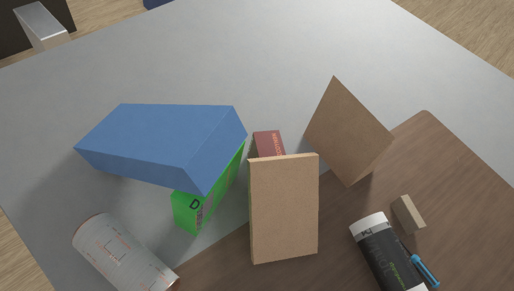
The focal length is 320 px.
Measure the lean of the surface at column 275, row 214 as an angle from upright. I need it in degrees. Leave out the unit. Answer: 46
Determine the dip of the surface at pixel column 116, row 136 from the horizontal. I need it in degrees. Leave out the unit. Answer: 35
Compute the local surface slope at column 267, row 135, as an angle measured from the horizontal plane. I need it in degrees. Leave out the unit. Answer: 0
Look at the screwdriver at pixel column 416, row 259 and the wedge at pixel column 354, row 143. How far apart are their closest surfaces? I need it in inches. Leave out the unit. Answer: 2.8
